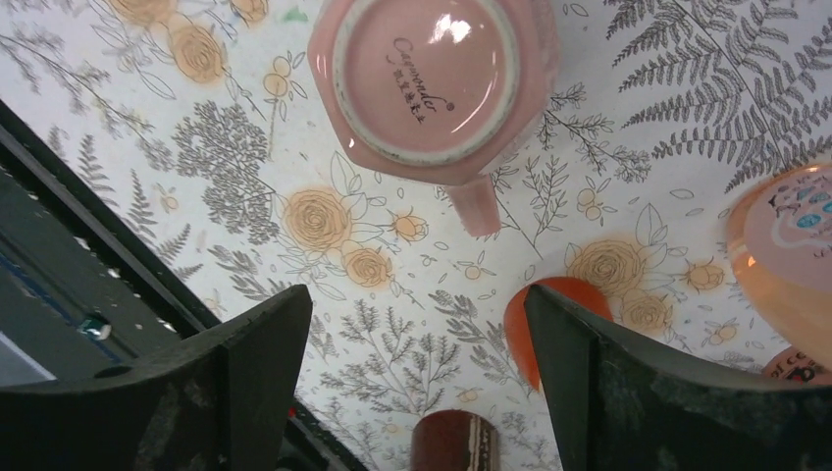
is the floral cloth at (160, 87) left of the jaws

Yes

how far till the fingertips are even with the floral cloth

Approximately 127 mm

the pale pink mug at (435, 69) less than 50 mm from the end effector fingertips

No

